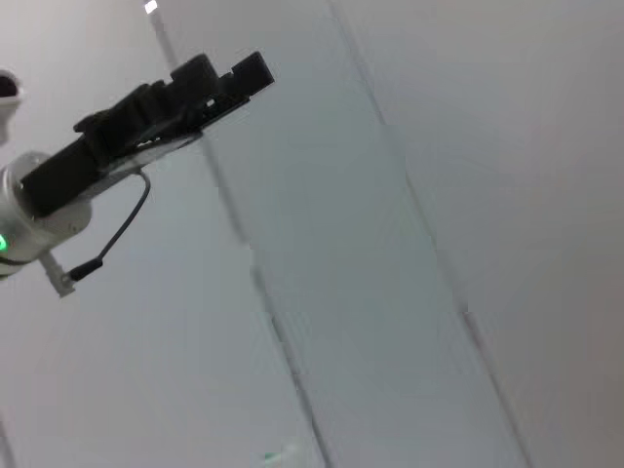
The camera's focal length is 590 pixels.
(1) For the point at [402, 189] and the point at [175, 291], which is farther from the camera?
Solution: The point at [175, 291]
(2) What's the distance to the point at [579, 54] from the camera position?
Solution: ~458 millimeters
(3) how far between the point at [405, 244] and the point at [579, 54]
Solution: ~272 millimeters
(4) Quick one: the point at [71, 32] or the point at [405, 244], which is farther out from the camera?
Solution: The point at [71, 32]
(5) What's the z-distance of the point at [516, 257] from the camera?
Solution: ~549 millimeters
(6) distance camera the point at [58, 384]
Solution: ~783 millimeters
